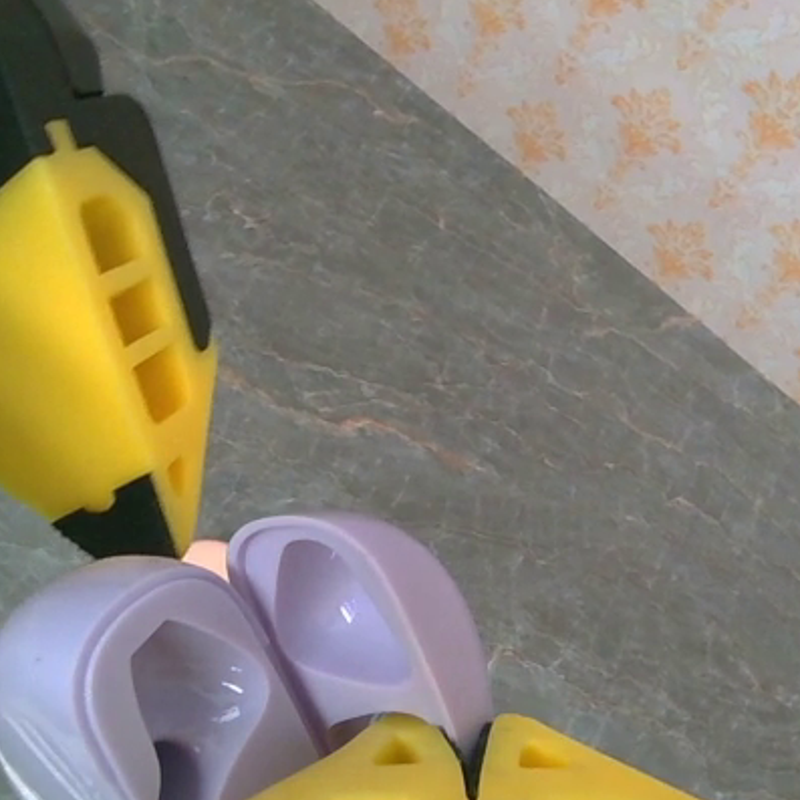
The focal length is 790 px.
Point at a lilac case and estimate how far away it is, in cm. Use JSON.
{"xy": [152, 690], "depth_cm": 7.9}
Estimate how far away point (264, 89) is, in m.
0.589
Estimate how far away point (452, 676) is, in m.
0.085
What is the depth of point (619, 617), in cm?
46.5
